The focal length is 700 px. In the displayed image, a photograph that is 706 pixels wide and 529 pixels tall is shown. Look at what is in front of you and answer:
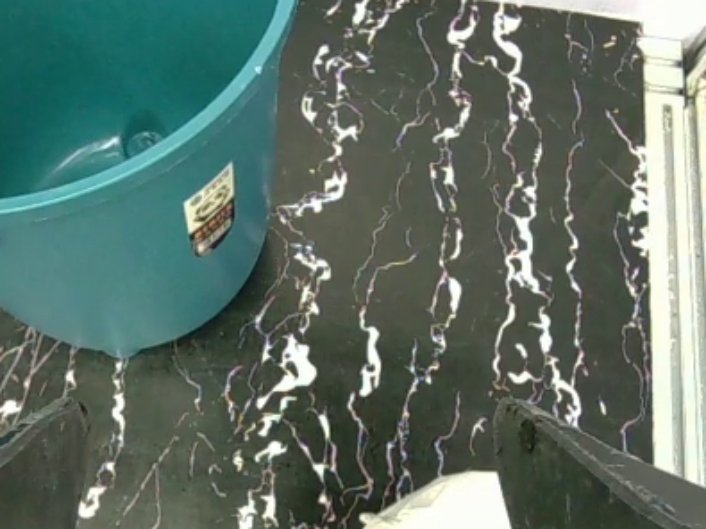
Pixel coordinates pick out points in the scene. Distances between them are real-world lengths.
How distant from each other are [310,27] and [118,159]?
20.6cm

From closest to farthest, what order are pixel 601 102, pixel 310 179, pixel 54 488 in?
pixel 54 488 < pixel 310 179 < pixel 601 102

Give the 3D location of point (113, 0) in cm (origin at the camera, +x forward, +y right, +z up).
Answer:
(44.6, -15.2, 16.6)

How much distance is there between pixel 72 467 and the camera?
13.1 centimetres

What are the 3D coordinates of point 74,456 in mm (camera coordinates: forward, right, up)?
(132, -55, -38)

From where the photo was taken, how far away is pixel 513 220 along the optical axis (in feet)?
1.855

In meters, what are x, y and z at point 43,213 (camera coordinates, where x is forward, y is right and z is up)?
(0.237, -0.107, 0.018)

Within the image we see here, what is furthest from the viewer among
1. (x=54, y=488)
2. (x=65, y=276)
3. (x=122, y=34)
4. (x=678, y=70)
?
(x=678, y=70)

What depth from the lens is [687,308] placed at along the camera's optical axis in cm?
54.8

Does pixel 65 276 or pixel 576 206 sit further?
pixel 576 206

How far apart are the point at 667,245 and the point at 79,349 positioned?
1.498 ft

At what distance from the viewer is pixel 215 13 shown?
0.428m

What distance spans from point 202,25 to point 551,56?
12.81 inches

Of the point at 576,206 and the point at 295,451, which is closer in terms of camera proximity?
the point at 295,451

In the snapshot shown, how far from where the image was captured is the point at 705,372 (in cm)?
52.8

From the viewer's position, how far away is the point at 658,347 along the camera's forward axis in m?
0.533

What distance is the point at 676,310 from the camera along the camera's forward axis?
546 mm

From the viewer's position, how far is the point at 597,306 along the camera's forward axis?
54.2 cm

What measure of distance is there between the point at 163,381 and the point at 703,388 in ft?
1.289

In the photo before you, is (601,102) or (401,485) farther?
(601,102)

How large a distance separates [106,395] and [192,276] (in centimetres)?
16.1

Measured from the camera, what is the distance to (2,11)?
16.63 inches

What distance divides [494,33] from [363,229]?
8.85 inches
